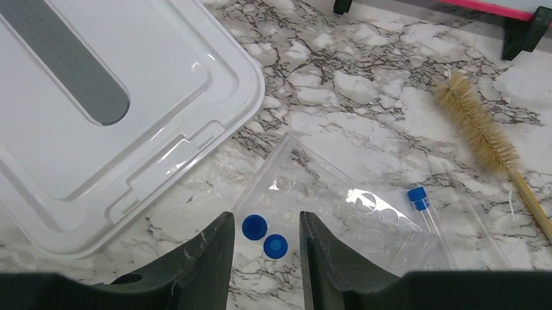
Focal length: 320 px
Sweeping the bristle brush at <456, 96> farther from the lid at <118, 83>: fingers go on which side of the bristle brush at <456, 96>, right or left, in the camera view?
left
Would pulling the lid at <118, 83> toward the bristle brush at <456, 96> mean dragging it to the right in the image?
yes
